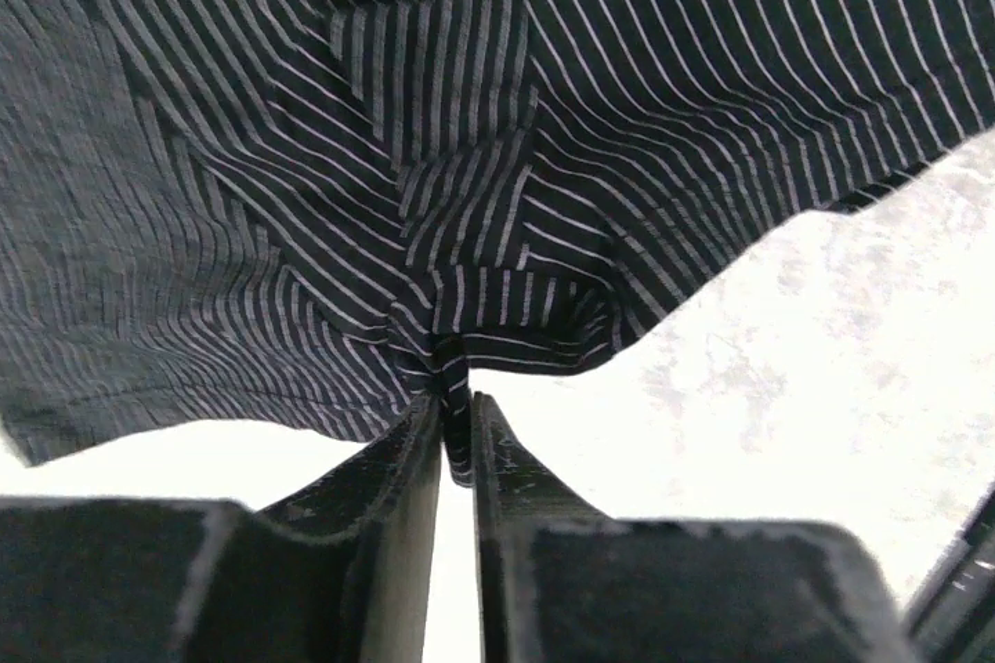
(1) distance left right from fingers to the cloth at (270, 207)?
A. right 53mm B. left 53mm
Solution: B.
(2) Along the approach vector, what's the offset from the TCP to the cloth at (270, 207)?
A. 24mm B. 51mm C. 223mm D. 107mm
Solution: B.
